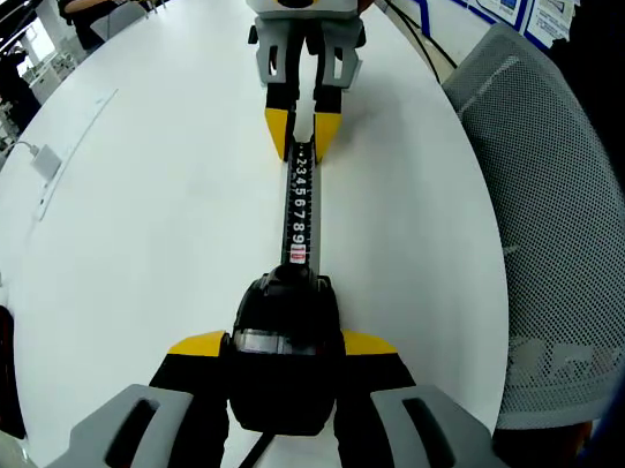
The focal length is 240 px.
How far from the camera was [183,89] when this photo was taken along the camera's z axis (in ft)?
0.91

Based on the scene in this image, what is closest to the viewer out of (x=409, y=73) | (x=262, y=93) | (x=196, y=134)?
(x=196, y=134)

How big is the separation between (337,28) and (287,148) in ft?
0.39

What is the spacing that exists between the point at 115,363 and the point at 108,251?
0.364ft

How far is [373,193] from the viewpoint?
0.21 m

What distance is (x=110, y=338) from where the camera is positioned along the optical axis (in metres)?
0.15

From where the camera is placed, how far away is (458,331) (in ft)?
0.54

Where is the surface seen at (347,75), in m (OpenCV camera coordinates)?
(0.031, -0.125, 0.163)

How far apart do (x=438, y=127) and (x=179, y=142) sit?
1.007ft

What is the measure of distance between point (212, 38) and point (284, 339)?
0.56 m

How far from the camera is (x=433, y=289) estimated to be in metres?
0.18

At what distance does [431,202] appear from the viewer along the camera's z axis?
208 millimetres

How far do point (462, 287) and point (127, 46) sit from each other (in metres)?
1.00

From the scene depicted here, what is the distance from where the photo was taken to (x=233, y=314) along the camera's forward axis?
168 mm

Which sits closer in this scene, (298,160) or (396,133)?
(298,160)

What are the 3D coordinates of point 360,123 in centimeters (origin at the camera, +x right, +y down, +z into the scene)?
(5.4, -11.9, 24.3)

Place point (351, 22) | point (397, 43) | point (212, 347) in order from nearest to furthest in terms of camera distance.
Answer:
point (212, 347), point (351, 22), point (397, 43)

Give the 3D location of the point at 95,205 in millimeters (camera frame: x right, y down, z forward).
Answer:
(-253, -30, 200)

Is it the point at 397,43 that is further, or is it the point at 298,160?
the point at 397,43

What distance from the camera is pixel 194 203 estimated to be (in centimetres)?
20.2

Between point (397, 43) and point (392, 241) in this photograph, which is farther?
point (397, 43)

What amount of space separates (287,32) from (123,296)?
0.27 meters

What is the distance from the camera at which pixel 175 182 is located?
0.21 m
